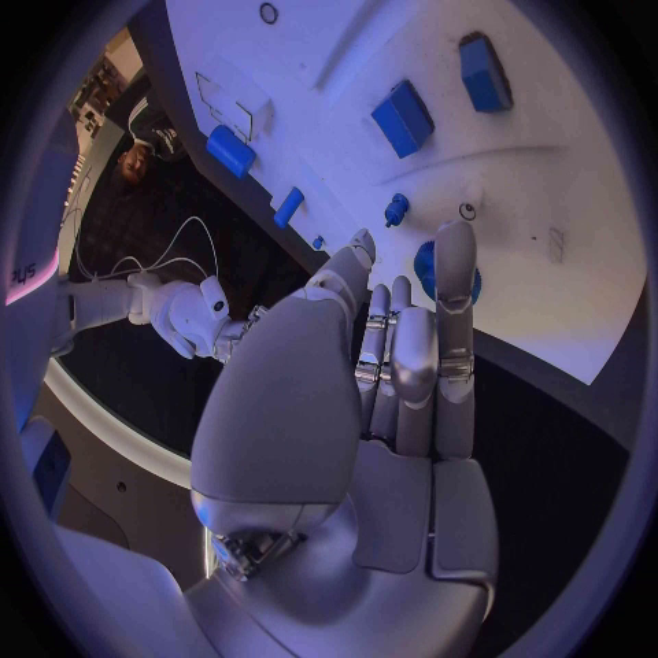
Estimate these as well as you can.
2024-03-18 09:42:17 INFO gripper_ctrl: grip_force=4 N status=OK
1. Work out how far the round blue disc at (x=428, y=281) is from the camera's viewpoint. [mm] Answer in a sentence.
The distance between the lens and the round blue disc at (x=428, y=281) is 143 mm.
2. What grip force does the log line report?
The log line reports a grip force of 4 N.
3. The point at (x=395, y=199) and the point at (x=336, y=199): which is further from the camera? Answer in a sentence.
Between the point at (x=395, y=199) and the point at (x=336, y=199), the object deeper in the scene is the point at (x=336, y=199).
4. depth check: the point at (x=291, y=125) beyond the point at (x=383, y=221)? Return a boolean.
False
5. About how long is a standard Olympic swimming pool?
50 metres
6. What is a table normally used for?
Holding or working on things
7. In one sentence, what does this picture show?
It shows a wrist-level fisheye view of a robotic hand in front of a white table scattered with blue parts.
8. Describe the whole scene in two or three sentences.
A grey robotic hand reaches toward a white table with several blue objects on it, including blocks, cylinders and a round toothed piece. Another pale robot hand with white cables is at the left, over a dark surface. A person can be seen in the background at the upper left, and the fisheye view is framed by dark edges.
